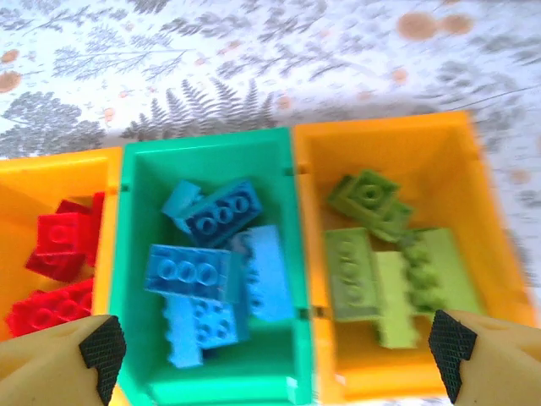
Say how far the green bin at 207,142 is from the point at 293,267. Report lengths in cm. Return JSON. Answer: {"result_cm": 10.5}
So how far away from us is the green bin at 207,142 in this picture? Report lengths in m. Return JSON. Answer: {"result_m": 0.231}
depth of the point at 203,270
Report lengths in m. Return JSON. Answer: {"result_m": 0.208}
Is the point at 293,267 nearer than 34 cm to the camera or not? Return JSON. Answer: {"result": true}
